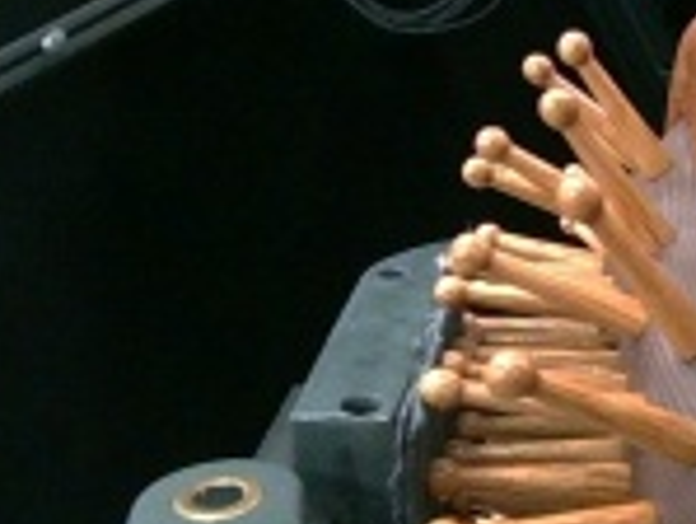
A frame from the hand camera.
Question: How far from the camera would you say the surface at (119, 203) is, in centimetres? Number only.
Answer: 129.8

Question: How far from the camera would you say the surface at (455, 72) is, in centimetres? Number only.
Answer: 148.6

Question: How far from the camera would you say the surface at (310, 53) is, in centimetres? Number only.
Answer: 140.7

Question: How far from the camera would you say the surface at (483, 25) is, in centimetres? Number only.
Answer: 149.5

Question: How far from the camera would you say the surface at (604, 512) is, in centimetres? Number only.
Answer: 8.3

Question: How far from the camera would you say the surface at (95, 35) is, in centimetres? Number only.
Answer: 122.8

